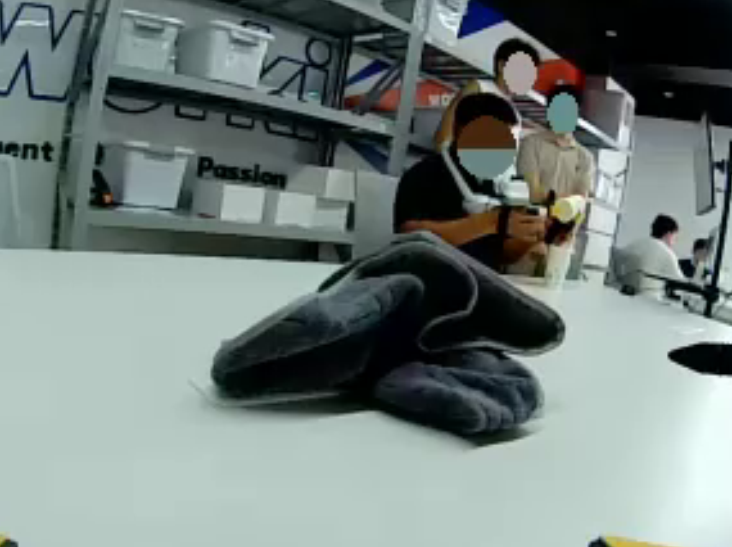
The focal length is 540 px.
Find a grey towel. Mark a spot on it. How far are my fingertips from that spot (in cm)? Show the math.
Where the fingertips would meet: pixel (315, 509), depth: about 12.4 cm
Grey towel: pixel (417, 322), depth: about 46.2 cm
Ahead = object depth - fingertip depth = 46.2 - 12.4 = 33.8 cm
Right of the fingertips: about 8.0 cm
Down from the fingertips: about -3.1 cm
Total distance = sqrt(ahead^2 + right^2 + down^2) = sqrt(33.8^2 + 8.0^2 + (-3.1)^2) = 34.9 cm
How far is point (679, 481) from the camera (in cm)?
36.0
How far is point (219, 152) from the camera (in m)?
3.111
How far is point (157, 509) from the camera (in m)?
0.256
